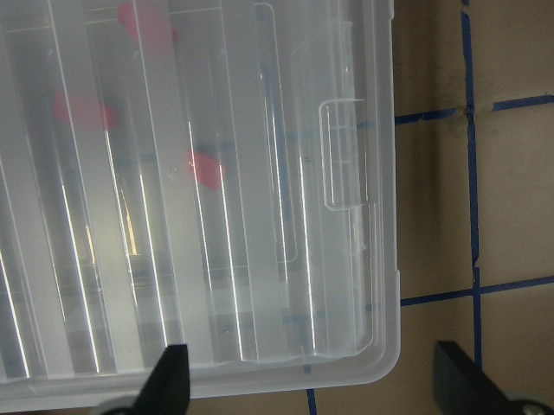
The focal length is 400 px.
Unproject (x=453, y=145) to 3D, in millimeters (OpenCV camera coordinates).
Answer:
(212, -73, 496)

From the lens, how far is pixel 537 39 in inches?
18.62

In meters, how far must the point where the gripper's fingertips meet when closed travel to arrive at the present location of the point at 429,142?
0.400

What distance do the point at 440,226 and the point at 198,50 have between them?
1.184 ft

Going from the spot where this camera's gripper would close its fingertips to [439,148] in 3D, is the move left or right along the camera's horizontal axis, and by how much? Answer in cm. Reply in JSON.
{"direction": "right", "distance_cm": 18.4}

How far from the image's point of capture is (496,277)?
1.755ft

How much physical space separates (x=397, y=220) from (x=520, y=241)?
169 millimetres

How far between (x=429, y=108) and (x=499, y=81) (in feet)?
0.295

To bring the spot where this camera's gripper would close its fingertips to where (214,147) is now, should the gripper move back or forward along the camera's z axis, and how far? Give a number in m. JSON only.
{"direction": "forward", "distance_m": 0.224}

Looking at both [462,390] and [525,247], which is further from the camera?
[525,247]

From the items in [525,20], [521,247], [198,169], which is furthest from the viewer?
[521,247]

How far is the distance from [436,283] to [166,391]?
482 mm

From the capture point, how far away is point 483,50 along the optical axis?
18.64 inches

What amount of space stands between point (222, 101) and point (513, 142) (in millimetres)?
366

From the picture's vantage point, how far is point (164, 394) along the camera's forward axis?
0.116 m

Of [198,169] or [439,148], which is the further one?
[439,148]

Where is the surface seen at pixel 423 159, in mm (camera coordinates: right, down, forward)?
(176, -57, 498)

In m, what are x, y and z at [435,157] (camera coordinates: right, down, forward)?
(0.191, -0.059, 0.498)

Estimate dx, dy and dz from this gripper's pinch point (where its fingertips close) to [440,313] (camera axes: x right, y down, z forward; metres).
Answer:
(0.203, 0.087, 0.383)

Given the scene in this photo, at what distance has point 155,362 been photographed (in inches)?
15.98

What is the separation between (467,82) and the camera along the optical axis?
0.481 metres

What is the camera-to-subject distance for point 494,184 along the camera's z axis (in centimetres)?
50.8

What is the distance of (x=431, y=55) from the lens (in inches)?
18.61

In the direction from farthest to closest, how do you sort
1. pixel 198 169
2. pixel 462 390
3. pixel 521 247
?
1. pixel 521 247
2. pixel 198 169
3. pixel 462 390

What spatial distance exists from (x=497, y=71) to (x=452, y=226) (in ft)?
0.643

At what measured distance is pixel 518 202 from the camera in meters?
0.514

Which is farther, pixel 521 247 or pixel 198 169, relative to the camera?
pixel 521 247
